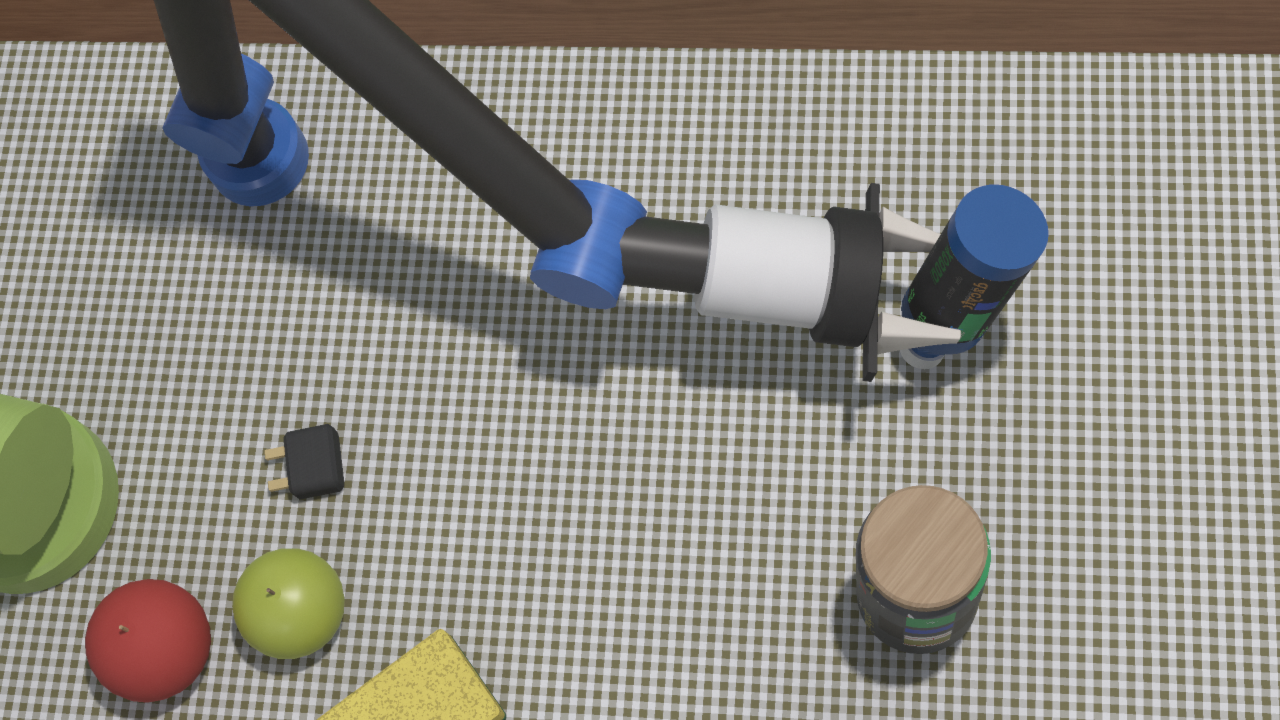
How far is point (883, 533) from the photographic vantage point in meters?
1.020

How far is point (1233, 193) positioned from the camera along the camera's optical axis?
1209 mm

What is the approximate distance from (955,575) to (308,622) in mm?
403

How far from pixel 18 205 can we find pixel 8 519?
29.9 centimetres

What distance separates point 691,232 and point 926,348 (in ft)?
0.559

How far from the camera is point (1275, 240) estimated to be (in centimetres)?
119.5

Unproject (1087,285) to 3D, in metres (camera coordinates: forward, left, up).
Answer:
(1.200, -0.295, 0.049)

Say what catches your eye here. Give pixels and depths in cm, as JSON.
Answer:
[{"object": "plug", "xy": [310, 462], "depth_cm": 120.0}]

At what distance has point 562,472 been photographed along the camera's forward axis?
1.201 m

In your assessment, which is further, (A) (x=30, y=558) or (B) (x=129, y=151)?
(B) (x=129, y=151)

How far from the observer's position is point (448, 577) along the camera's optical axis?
1.187 meters

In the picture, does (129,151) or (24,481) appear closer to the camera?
(24,481)

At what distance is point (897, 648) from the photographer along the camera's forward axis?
1127 mm

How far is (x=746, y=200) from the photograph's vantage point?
124.8 centimetres

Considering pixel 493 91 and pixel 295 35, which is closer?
pixel 295 35

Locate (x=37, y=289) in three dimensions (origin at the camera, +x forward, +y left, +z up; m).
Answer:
(1.290, 0.427, 0.050)

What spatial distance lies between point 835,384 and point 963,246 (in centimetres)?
19.2

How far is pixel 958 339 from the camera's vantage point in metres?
1.100
